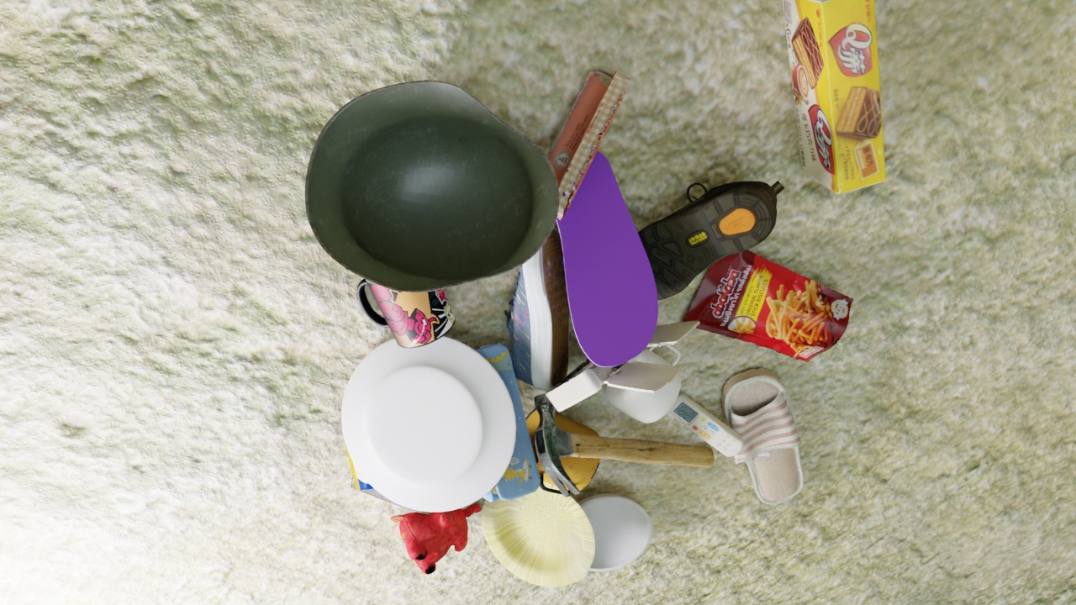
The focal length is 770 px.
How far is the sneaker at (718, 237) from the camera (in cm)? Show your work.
Edge pixels: (650, 265), (782, 185)
Real size across the line of sight ≈ 19.8 cm
Size in the image = √((782 - 650)² + (265 - 185)²) = 154 px
Depth = focal length × real size / size in the image = 770 × 19.8 / 154 = 99.0 cm
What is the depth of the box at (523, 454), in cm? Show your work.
Edge pixels: (504, 345), (511, 500)
Real size across the line of sight ≈ 21.1 cm
Size in the image = √((511 - 504)² + (500 - 345)²) = 155 px
Depth = focal length × real size / size in the image = 770 × 21.1 / 155 = 104.8 cm
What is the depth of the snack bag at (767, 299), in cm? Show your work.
Edge pixels: (701, 279), (837, 341)
Real size across the line of sight ≈ 21.0 cm
Size in the image = √((837 - 701)² + (341 - 279)²) = 149 px
Depth = focal length × real size / size in the image = 770 × 21.0 / 149 = 108.5 cm
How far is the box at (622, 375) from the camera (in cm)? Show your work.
Edge pixels: (552, 404), (699, 323)
Real size across the line of sight ≈ 21.5 cm
Size in the image = √((699 - 552)² + (404 - 323)²) = 168 px
Depth = focal length × real size / size in the image = 770 × 21.5 / 168 = 98.5 cm
